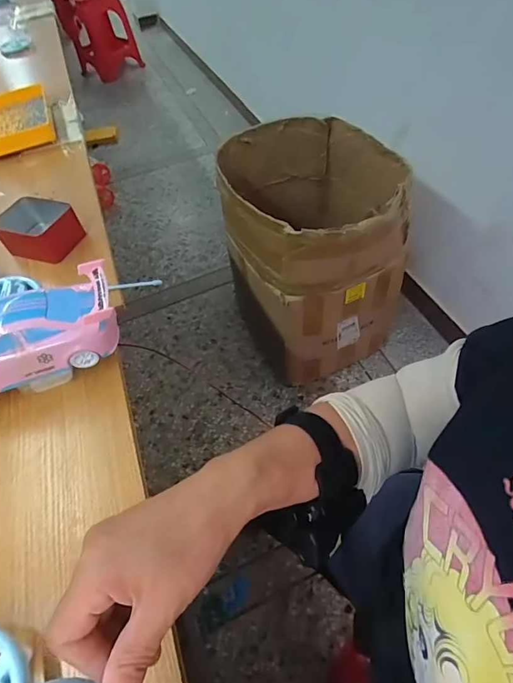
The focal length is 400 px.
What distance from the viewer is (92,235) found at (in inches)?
22.80

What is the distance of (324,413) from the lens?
33.0 cm

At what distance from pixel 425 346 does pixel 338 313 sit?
44.5cm

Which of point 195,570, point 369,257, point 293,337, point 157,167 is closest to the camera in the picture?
point 195,570

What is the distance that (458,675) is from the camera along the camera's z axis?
0.184 metres

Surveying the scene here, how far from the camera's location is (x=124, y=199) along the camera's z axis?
1.638m

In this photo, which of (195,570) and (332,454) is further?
(332,454)

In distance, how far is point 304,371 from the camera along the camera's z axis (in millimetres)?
1232

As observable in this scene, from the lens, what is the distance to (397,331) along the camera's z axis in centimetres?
131.5

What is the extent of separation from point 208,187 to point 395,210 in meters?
1.052

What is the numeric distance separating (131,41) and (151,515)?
2.364m

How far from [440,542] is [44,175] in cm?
78.8

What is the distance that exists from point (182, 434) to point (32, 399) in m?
0.786

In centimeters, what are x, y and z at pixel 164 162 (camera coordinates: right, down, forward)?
(-41.8, -82.1, 181.4)

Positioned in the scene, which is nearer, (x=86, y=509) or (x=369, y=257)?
(x=86, y=509)

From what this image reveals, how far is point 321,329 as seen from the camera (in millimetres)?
1043

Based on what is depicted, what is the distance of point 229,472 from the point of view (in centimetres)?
25.0

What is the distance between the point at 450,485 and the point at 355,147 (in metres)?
0.953

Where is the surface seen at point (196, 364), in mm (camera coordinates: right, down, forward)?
(-197, 75, 1317)

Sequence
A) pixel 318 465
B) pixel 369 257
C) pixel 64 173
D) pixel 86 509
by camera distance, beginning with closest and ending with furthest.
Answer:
pixel 318 465 → pixel 86 509 → pixel 64 173 → pixel 369 257

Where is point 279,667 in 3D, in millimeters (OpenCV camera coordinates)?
(51, 721, 888)

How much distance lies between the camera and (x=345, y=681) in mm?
861

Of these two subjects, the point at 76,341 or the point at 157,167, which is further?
the point at 157,167
